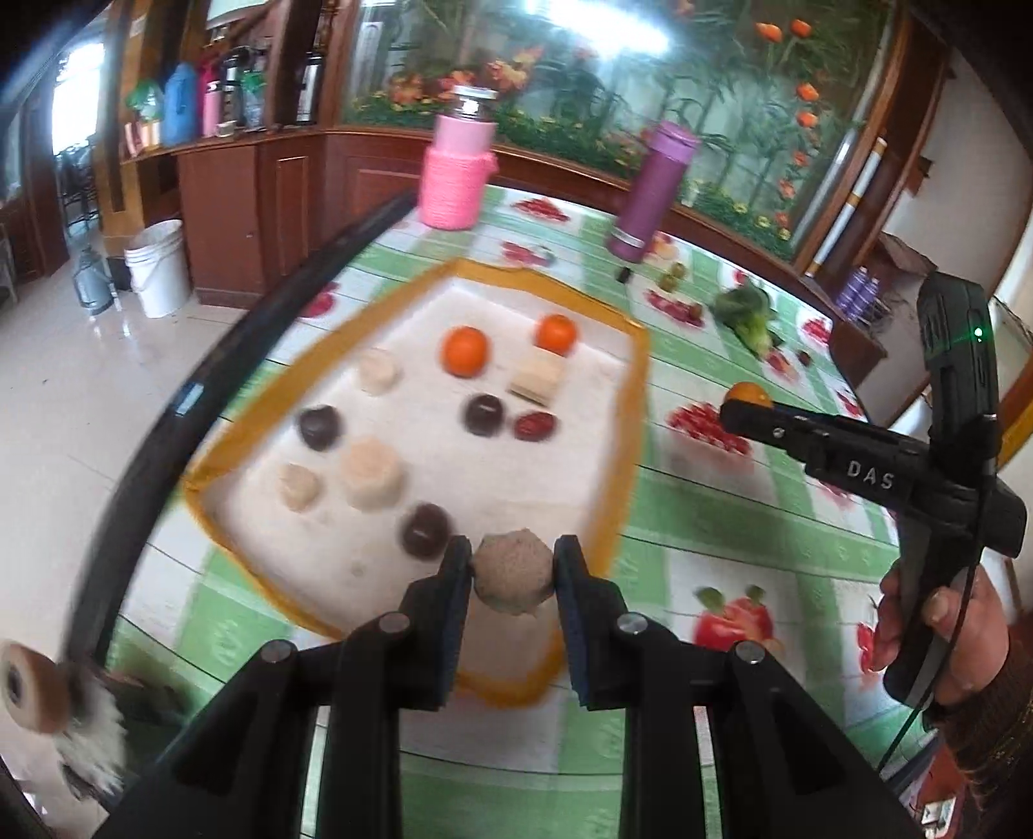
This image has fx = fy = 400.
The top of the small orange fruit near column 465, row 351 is 1 in above the work surface.
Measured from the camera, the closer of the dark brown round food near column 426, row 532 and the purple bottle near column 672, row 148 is the dark brown round food.
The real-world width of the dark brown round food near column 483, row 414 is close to 1 in.
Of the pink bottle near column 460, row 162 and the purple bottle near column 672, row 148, the purple bottle is taller.
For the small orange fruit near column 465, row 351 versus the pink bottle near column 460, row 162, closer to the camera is the small orange fruit.
